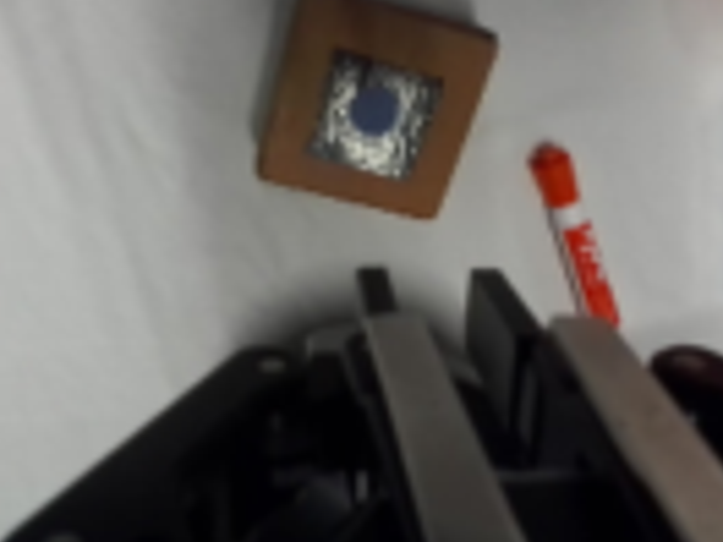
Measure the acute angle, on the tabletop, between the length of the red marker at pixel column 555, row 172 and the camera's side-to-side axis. Approx. 66°
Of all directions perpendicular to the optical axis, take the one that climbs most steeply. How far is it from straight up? Approx. 64°
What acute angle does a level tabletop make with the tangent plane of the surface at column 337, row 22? Approx. 1°
